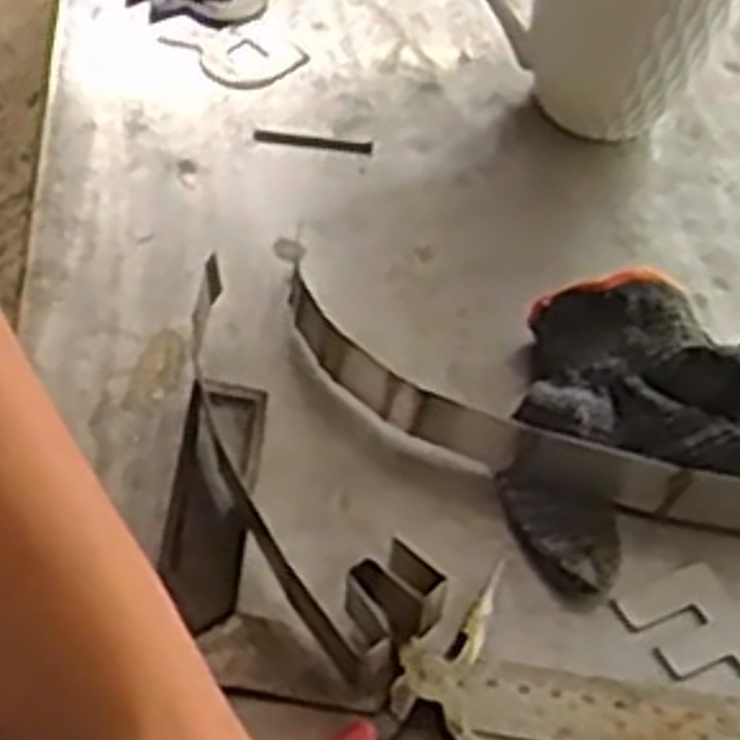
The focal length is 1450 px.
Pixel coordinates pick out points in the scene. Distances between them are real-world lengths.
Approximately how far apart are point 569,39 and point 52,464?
377 mm

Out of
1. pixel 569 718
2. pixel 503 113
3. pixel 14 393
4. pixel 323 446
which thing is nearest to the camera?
pixel 14 393

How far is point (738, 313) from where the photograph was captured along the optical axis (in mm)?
599

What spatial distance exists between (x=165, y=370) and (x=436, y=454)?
102mm

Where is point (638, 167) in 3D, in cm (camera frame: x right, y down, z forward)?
(11.3, -8.7, 63.8)

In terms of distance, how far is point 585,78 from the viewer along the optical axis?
2.028ft

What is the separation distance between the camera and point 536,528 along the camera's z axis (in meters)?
0.50

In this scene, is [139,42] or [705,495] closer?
[705,495]

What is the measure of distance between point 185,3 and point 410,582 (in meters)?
0.33

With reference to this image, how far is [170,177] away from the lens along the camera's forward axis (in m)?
0.60

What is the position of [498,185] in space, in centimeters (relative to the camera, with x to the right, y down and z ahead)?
(5.3, -7.7, 61.6)

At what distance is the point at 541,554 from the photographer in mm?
498

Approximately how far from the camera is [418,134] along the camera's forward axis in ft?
2.06

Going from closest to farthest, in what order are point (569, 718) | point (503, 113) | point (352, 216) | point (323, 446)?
point (569, 718), point (323, 446), point (352, 216), point (503, 113)

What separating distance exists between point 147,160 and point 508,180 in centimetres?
15.2

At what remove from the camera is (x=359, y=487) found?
510 millimetres

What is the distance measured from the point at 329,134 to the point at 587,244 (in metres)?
0.12

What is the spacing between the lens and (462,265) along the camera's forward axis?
580mm

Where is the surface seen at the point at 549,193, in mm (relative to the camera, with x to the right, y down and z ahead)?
(74, -74, 619)

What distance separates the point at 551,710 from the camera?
1.522 ft

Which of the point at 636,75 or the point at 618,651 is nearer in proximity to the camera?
the point at 618,651

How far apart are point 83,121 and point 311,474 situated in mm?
199

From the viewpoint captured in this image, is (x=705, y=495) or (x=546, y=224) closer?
(x=705, y=495)
